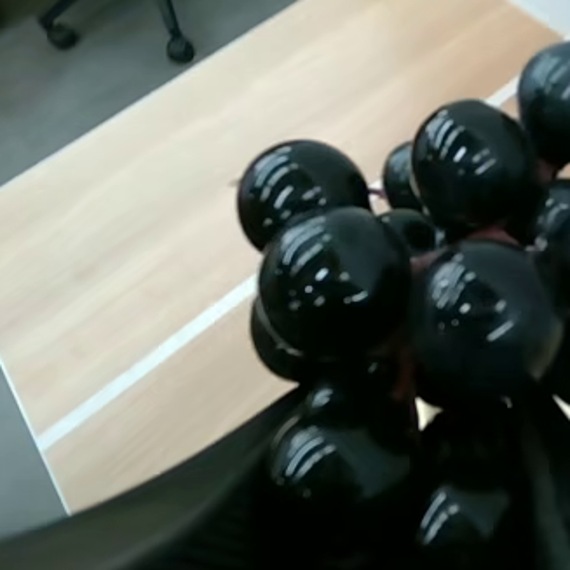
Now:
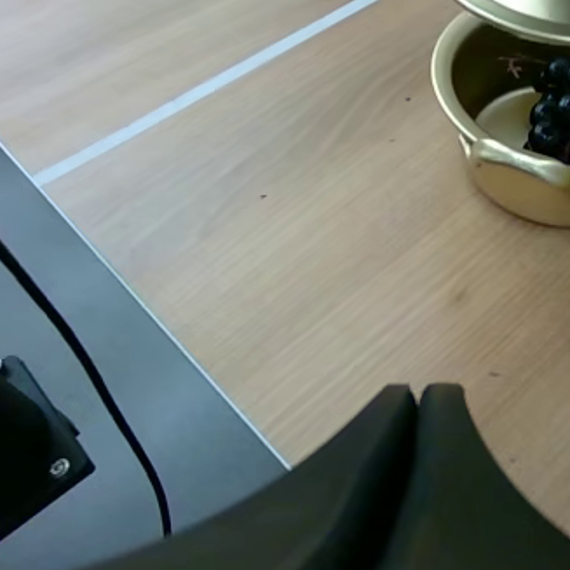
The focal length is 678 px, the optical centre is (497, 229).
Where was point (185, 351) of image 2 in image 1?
out of view
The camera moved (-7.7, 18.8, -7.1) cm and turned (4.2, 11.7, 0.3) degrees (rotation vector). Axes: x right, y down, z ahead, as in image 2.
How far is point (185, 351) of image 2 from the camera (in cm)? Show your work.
Same point in image 1: out of view, so can't triangulate
Depth by eye ≈ 34.7 cm
